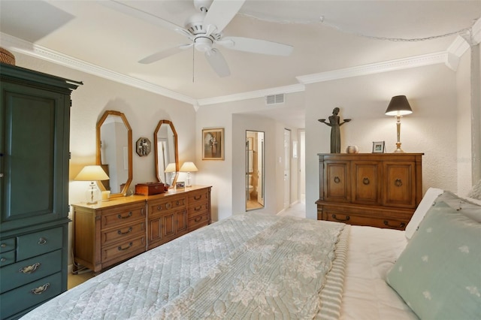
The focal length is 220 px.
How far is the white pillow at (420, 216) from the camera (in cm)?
144.5
